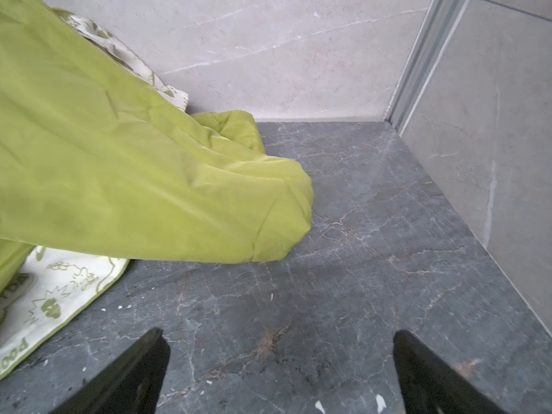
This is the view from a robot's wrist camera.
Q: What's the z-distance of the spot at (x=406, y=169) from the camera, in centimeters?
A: 35.5 cm or so.
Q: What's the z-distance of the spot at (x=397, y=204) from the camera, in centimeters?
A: 30.8 cm or so.
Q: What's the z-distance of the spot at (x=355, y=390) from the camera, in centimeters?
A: 18.1 cm or so.
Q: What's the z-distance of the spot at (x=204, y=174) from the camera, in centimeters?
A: 21.2 cm or so.
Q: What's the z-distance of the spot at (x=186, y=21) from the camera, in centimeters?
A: 33.8 cm or so.
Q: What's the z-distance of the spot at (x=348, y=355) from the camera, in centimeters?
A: 19.5 cm or so.
